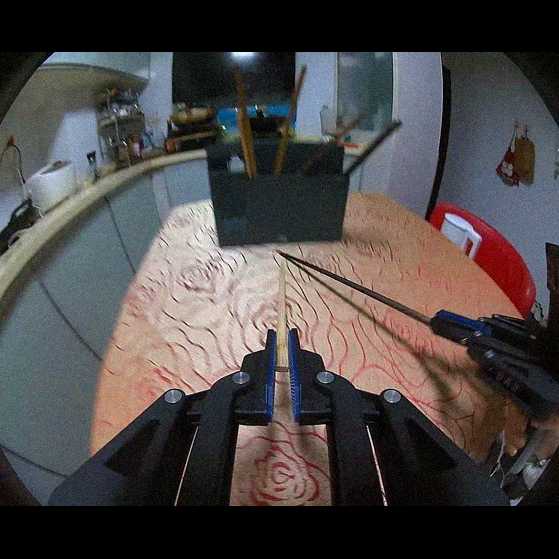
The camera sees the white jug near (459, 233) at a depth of 56 cm.
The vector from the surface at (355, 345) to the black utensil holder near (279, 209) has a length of 22 cm.
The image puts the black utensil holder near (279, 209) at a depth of 31 cm.
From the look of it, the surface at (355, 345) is 20 cm from the camera.
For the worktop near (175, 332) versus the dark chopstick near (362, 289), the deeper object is the dark chopstick.
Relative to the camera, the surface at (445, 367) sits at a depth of 17 cm.
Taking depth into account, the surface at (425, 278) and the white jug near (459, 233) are 54 cm apart.
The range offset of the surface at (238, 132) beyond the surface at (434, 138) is 60 cm.
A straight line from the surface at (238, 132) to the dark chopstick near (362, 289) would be 157 cm long.
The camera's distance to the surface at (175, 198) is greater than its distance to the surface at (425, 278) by 76 cm.
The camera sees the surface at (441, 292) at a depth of 26 cm.
